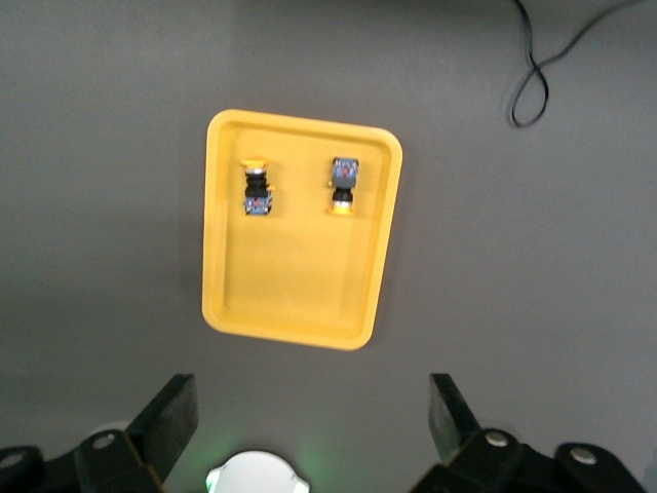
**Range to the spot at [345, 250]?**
About 60.5cm from the camera.

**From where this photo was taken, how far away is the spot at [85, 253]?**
About 63.3cm.

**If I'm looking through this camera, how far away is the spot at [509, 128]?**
Somewhere near 54.3cm.

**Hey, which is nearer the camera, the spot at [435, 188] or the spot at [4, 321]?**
The spot at [435, 188] is closest.

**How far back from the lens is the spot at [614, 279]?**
Close to 59.5cm.

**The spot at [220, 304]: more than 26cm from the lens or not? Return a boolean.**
True

